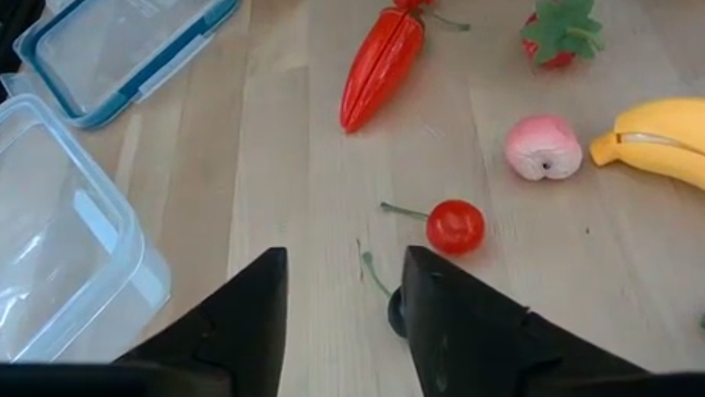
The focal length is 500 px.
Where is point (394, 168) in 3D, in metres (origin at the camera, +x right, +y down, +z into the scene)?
(0.022, -0.016, 0.267)

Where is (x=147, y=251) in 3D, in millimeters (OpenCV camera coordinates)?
(-107, 28, 249)

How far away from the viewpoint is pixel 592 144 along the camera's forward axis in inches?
9.36

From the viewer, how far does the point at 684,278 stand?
208 millimetres

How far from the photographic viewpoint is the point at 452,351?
0.279 feet

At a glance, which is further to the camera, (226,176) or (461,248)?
(226,176)

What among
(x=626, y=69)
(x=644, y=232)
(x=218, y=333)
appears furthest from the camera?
(x=626, y=69)

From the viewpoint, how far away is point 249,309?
0.243ft

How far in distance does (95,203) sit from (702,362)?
12.86 inches

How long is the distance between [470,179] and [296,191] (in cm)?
9.3

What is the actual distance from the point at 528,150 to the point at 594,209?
0.039 m

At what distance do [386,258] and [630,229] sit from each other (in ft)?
0.345

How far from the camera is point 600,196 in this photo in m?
0.232

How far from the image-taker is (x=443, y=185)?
0.255 meters

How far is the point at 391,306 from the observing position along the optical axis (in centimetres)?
21.8

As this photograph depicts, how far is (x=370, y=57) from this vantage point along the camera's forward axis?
27.9 cm

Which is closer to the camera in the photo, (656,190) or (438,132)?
(656,190)

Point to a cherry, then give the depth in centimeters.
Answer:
[455, 223], 22.4 centimeters
